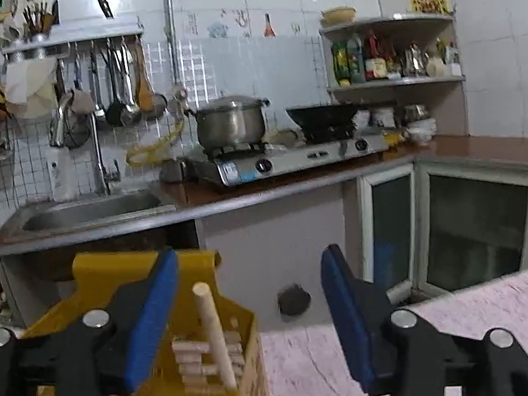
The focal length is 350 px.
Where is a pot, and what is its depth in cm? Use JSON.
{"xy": [233, 120], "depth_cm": 115.7}
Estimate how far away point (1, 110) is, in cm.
103.5
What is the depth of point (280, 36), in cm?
166.3
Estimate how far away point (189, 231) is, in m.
0.963
